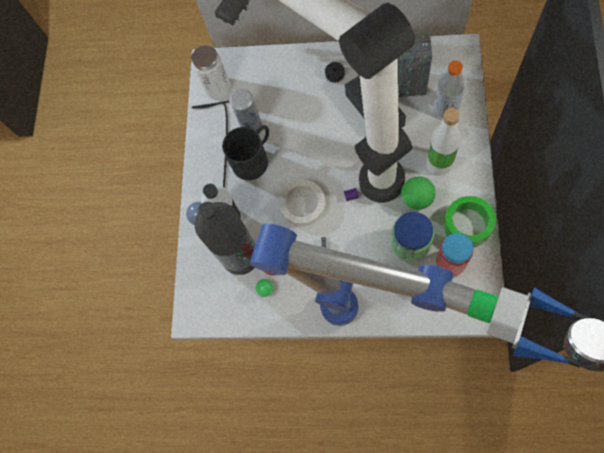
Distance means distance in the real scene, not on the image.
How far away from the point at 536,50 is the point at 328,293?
33.47 inches

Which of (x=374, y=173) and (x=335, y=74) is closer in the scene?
(x=374, y=173)

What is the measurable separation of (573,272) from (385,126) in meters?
0.52

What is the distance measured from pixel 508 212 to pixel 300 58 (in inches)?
31.04

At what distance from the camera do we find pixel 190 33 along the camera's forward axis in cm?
242.3

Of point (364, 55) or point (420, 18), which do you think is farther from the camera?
point (420, 18)

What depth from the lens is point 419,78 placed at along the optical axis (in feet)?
4.69

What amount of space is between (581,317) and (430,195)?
0.41 metres

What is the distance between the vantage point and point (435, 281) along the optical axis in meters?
1.09

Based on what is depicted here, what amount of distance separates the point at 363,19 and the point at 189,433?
145.2cm

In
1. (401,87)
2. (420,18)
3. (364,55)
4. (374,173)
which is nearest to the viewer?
(364,55)

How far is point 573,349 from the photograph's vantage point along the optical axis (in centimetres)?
101.2

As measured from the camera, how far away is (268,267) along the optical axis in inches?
39.81

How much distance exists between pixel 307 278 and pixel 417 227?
322 millimetres

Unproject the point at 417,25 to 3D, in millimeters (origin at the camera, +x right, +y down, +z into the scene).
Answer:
(331, -574, 1794)

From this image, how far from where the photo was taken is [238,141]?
146.0 centimetres

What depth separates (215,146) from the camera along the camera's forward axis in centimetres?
151.4

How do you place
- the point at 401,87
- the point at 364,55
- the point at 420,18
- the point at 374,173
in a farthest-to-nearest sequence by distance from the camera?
the point at 420,18
the point at 401,87
the point at 374,173
the point at 364,55

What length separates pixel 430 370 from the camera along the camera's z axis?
1.93m

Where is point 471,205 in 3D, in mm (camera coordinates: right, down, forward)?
(371, -46, 1371)

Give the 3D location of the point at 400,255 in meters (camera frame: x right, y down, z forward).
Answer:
(0.212, 0.062, 1.346)

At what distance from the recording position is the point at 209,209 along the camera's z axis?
3.689 ft
